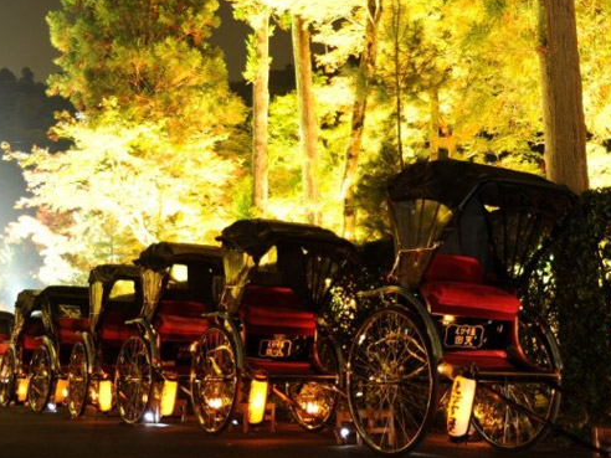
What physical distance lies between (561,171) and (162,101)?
18.9m

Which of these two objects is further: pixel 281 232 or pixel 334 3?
pixel 334 3

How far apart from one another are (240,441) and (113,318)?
4.65 metres

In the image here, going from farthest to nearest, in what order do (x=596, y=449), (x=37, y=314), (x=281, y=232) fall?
1. (x=37, y=314)
2. (x=281, y=232)
3. (x=596, y=449)

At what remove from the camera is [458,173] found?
20.9 ft

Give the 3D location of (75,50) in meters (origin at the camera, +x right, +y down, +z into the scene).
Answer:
(-7.51, -5.83, 27.89)

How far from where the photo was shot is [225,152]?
3011 centimetres

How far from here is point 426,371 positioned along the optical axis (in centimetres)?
623

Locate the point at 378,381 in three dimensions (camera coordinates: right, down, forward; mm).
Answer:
(555, 1166, 6508)

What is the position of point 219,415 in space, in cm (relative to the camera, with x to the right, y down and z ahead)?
(-85, 184, 846)

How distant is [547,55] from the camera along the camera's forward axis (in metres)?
8.62

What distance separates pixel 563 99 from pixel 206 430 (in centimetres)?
483

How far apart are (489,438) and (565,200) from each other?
6.56 feet

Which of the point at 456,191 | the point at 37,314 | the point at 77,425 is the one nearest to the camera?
the point at 456,191

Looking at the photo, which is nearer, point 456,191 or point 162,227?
point 456,191

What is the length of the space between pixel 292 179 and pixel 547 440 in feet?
66.1

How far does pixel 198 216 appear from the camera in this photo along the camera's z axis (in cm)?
2199

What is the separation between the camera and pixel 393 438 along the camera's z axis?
632cm

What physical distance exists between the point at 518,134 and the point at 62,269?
17271 millimetres

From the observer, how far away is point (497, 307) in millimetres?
6341

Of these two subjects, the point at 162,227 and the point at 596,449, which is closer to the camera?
the point at 596,449

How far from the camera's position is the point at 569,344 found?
6.85 metres

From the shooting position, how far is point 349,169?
54.6 ft
